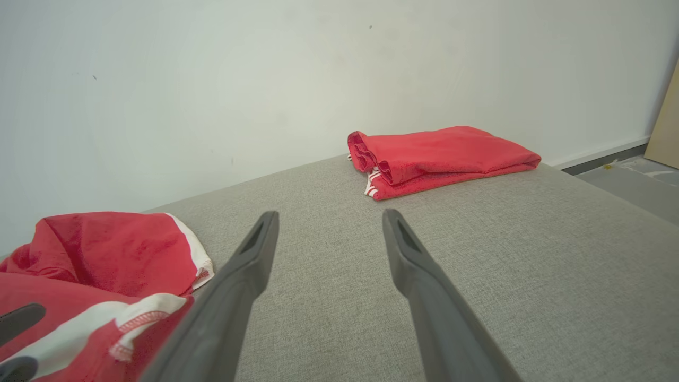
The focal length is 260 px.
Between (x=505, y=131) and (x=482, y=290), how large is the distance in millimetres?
648

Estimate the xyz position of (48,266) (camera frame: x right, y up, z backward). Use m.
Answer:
(-0.231, -0.045, -0.194)

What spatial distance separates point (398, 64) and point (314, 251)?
19.96 inches

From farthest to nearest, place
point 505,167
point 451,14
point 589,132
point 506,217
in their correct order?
point 589,132 → point 451,14 → point 505,167 → point 506,217

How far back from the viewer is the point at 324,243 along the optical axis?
26.3 cm

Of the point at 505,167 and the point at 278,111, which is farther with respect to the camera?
the point at 278,111

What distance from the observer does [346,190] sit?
0.342 meters

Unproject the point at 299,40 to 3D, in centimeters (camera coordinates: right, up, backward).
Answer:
(-8.2, 34.6, -52.7)

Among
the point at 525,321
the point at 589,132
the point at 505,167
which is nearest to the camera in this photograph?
the point at 525,321

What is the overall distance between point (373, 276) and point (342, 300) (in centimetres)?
3.3

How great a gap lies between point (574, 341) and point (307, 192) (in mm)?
299

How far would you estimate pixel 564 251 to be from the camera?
0.661ft

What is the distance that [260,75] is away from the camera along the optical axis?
1.788 ft

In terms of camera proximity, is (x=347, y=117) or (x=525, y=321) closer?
(x=525, y=321)

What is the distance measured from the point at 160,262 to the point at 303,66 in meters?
0.471

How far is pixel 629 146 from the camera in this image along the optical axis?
764mm

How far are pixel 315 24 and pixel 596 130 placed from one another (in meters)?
0.823

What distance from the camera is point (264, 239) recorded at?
0.283 feet

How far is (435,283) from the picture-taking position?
3.09 inches

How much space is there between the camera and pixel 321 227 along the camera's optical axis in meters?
0.286

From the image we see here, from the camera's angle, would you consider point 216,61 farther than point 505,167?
Yes

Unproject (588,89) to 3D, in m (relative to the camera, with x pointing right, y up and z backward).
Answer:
(0.657, 0.319, -0.660)

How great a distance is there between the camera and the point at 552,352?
0.146 metres
